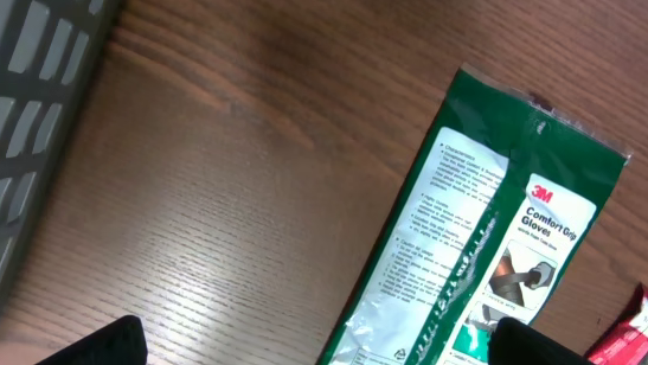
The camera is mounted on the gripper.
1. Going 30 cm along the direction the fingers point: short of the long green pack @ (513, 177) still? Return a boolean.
False
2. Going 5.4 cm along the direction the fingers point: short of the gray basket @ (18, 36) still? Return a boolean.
True
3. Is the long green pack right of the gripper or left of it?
Right
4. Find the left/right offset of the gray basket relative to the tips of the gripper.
10.4 cm left
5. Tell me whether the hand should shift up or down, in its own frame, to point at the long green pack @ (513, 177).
Down
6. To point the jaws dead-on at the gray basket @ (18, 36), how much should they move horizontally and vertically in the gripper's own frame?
10.4 cm left, 6.6 cm up
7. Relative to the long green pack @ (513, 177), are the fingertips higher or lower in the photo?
Lower
